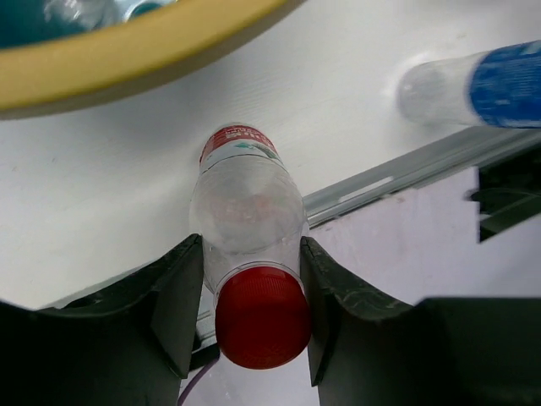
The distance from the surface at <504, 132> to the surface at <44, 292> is fifty-seven centimetres.
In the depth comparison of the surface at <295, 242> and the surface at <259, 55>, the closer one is the surface at <295, 242>.
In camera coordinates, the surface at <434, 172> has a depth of forty-one centimetres.
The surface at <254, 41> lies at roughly thirty-one centimetres from the camera.
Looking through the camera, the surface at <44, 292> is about thirty-four centimetres away.
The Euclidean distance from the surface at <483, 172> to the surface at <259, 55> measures thirty-three centimetres.
